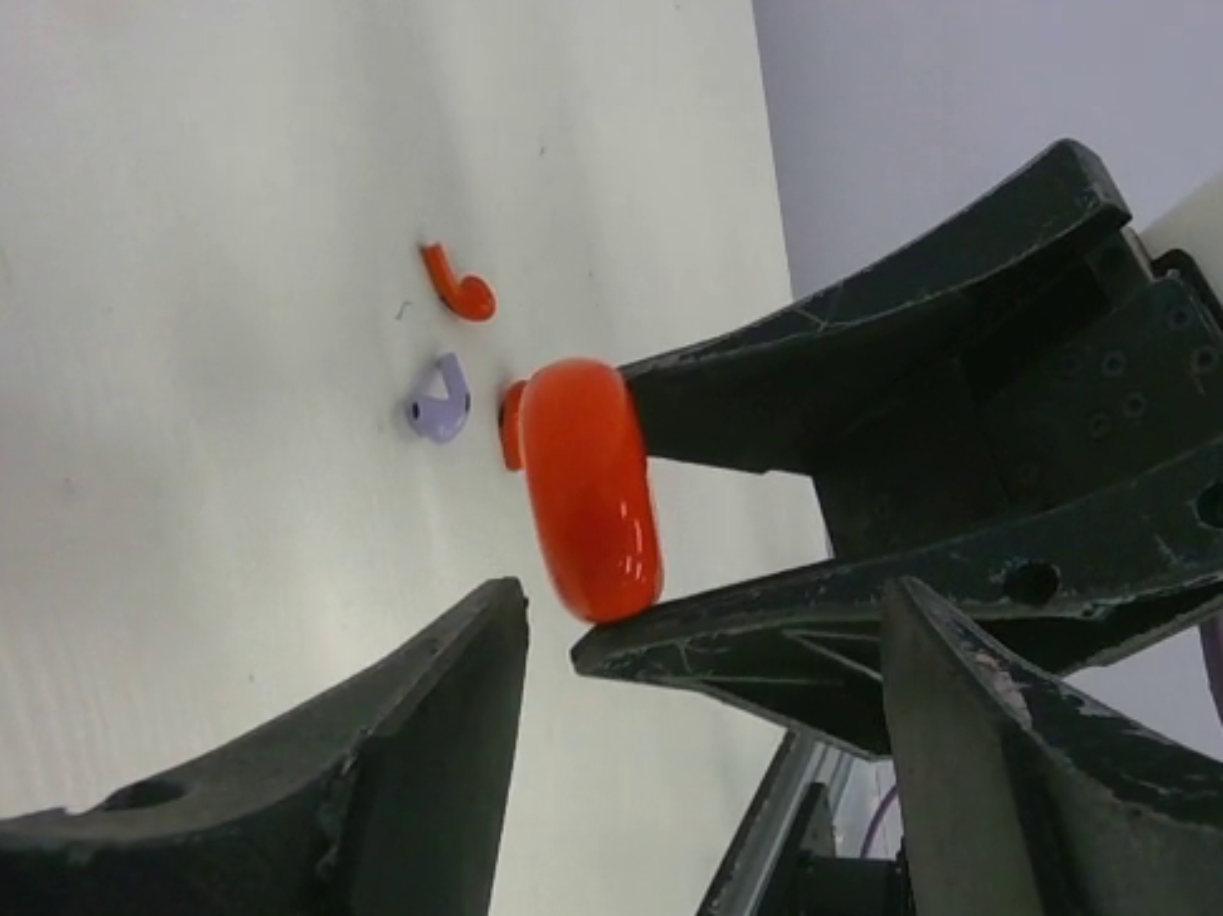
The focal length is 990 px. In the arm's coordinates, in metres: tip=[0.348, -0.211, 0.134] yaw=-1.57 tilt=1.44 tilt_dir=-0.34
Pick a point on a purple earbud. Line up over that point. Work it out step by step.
Purple earbud: at (434, 416)
Going straight down, the gripper lands at: (94, 645)
Gap right in the picture ≈ 0.088 m
Gap up in the picture ≈ 0.081 m
Picture right, in the arm's axes = (cos(yaw), sin(yaw)) = (cos(-1.57), sin(-1.57)) = (0.001, -1.000)
Picture up, in the arm's axes = (-sin(yaw), cos(yaw)) = (1.000, 0.001)
Move = gap right × picture right + gap up × picture up = 0.088 × (0.001, -1.000) + 0.081 × (1.000, 0.001) = (0.081, -0.088) m
New position = tip + move = (0.348, -0.211) + (0.081, -0.088) = (0.429, -0.299) m
Length of the move = √(0.081² + (-0.088)²) = 0.120 m
Already lined up (within 0.02 m)? 0.120 ≥ 0.02, so no
